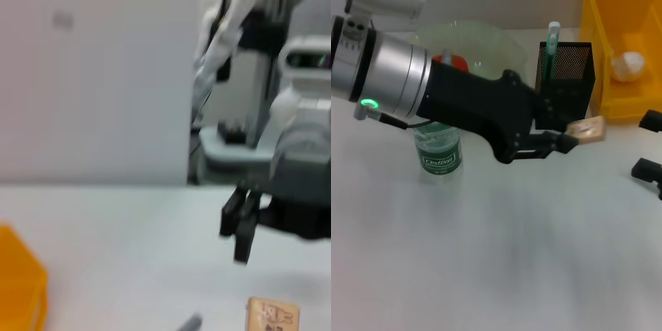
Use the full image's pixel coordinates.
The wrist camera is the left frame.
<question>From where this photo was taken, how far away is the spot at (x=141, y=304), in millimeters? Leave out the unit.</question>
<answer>487</answer>
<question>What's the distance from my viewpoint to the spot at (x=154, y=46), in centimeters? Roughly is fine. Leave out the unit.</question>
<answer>66</answer>
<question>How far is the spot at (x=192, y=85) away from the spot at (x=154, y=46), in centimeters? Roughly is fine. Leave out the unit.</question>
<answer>9</answer>
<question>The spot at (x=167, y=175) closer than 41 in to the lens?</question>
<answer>Yes.</answer>
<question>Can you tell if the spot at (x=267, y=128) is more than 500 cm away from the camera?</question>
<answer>No.</answer>
